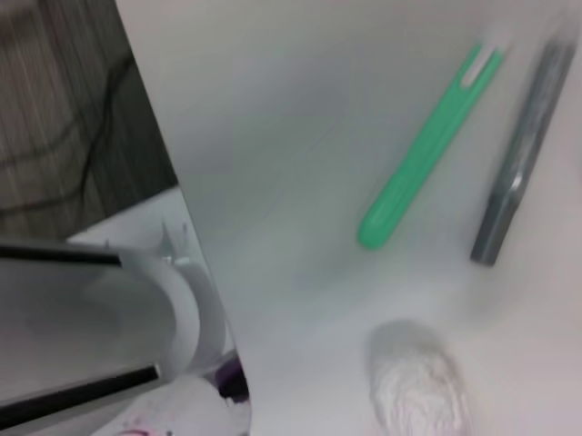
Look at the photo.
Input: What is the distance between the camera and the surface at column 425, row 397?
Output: The depth is 26.4 cm.
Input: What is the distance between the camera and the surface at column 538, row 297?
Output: The depth is 25.9 cm.
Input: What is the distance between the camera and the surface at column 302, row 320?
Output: The depth is 28.8 cm.
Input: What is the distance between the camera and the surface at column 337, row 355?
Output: The depth is 28.1 cm.
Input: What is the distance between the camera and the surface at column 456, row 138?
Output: The depth is 28.0 cm.
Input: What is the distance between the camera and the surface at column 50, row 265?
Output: The depth is 58.9 cm.
